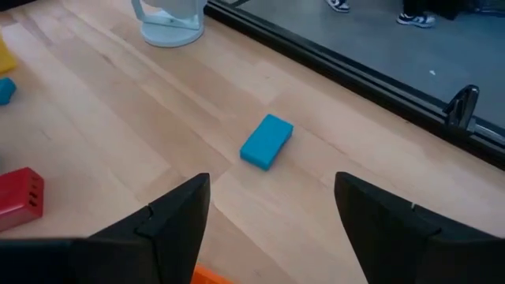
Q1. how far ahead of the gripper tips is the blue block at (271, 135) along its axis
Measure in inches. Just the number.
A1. 6.8

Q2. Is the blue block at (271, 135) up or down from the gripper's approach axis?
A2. down

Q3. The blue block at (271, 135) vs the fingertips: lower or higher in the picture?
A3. higher

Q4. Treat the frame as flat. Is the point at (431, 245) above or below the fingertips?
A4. below

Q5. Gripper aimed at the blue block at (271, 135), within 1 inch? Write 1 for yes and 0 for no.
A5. 0

